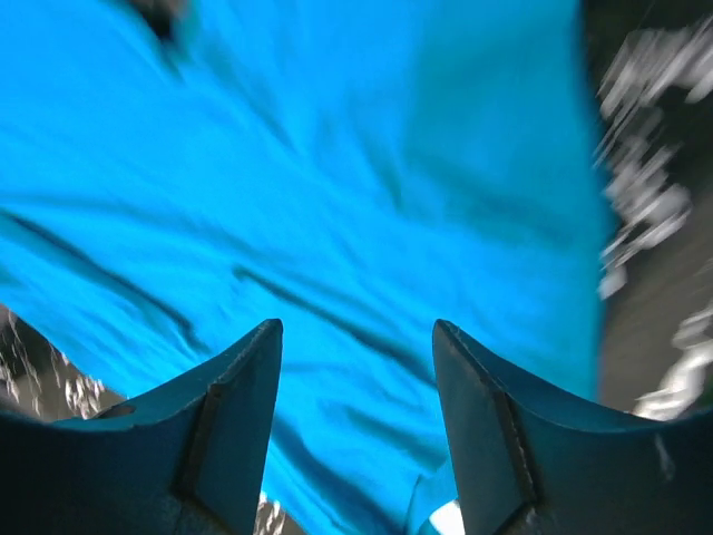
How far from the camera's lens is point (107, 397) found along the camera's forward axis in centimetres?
40.5

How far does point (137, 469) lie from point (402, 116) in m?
0.171

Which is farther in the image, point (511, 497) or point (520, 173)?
point (520, 173)

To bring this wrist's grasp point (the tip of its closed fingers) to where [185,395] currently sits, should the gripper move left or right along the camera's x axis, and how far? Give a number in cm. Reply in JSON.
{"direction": "left", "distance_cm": 3.2}

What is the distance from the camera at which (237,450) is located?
0.320 ft

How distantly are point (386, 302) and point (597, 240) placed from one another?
0.103m

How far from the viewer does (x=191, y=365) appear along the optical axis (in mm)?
307

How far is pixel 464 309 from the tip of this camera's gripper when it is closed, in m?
0.085

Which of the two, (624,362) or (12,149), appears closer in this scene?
(624,362)

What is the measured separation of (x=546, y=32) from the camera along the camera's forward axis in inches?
6.24

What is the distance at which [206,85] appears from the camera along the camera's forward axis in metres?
0.223

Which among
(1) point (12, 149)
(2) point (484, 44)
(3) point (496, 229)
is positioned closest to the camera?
(2) point (484, 44)

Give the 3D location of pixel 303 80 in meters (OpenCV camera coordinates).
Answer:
(-0.027, -0.089, 0.202)

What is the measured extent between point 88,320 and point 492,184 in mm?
332

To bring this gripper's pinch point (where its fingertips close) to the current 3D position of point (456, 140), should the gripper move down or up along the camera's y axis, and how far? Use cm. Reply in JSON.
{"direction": "up", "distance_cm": 7.5}

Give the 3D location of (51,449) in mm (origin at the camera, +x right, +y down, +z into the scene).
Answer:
(-32, 18, 44)

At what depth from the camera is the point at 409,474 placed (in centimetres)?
27.0

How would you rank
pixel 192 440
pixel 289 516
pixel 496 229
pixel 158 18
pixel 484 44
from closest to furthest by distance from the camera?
pixel 192 440 → pixel 484 44 → pixel 496 229 → pixel 158 18 → pixel 289 516

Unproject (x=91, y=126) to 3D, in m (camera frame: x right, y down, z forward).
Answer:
(-0.167, -0.090, 0.267)

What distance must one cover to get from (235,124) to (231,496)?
0.186m

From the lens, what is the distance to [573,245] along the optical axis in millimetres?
185

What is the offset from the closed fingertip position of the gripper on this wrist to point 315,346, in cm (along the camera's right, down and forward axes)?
(-2.5, 2.4, 10.9)

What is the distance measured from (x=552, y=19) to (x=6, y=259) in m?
0.434

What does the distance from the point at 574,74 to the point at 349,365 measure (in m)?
0.180

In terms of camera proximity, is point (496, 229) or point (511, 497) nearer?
point (511, 497)

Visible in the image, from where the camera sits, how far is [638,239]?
0.570 feet

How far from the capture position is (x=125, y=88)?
24.5 centimetres
